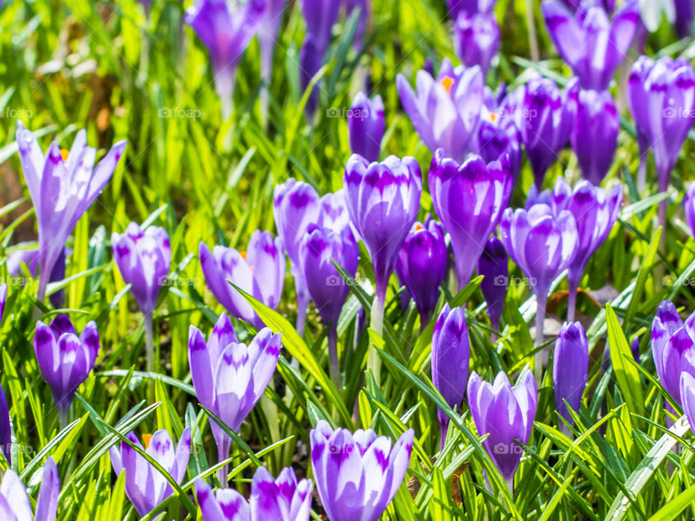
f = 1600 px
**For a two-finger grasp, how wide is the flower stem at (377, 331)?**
Around 0.4 cm

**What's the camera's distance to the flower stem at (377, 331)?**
Around 65.1 cm

